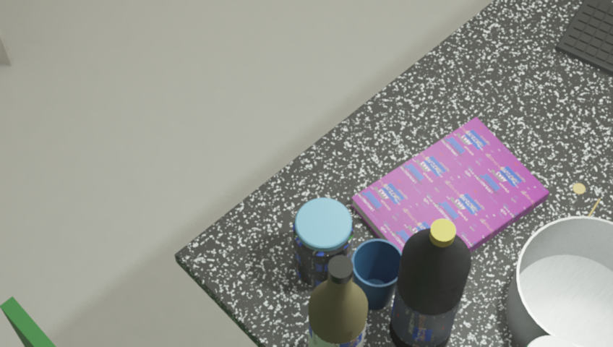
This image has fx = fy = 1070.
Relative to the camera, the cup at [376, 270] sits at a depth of 1.56 m.
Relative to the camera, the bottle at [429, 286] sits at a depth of 1.32 m.
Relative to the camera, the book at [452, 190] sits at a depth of 1.63 m.
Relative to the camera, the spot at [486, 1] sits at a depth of 2.89 m.
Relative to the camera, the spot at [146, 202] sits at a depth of 2.58 m.
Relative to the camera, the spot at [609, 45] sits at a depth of 1.78 m.
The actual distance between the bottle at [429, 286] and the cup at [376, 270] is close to 0.25 m.
